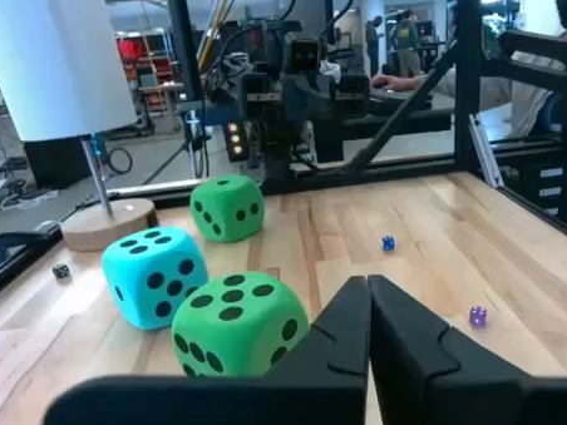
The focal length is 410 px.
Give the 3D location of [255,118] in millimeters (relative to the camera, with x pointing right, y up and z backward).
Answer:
(-37, 129, -568)

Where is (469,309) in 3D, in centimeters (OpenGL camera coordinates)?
(17.9, -9.3, -37.1)

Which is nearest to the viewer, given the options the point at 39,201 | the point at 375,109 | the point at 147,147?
the point at 375,109

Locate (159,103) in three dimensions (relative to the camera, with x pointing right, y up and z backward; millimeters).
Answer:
(-1499, 1340, -5211)

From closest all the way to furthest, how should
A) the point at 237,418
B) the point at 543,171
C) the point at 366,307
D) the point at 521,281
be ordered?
the point at 237,418 → the point at 366,307 → the point at 521,281 → the point at 543,171

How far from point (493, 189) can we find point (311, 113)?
34.3 centimetres

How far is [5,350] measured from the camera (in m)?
0.43

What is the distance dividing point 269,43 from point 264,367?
0.48m

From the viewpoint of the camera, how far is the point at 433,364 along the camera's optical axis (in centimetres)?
5.9

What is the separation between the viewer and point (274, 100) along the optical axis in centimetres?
57.1

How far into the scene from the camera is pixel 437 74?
2.320ft

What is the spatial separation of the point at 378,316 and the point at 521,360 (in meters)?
0.29

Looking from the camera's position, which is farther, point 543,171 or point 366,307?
point 543,171

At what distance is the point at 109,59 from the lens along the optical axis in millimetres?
594

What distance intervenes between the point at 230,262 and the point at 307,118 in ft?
0.71

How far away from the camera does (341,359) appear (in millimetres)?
62

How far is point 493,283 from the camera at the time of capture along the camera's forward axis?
401mm

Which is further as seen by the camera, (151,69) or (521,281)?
(151,69)

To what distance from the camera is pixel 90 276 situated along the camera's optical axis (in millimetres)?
562

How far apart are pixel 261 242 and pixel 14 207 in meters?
4.15

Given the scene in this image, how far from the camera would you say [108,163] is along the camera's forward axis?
4225 millimetres

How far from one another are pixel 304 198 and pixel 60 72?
395 mm
